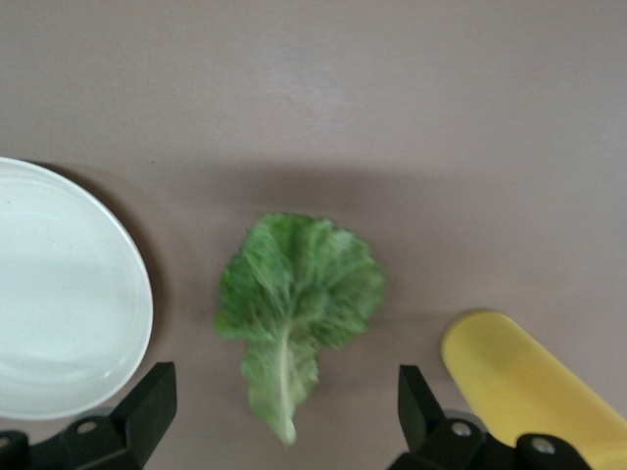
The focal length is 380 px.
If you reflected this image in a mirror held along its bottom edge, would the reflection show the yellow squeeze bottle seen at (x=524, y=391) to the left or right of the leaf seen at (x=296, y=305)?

right

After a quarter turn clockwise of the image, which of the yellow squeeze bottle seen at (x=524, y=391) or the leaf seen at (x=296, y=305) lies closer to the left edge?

the yellow squeeze bottle

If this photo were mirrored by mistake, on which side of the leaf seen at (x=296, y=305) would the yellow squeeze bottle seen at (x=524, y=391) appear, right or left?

left

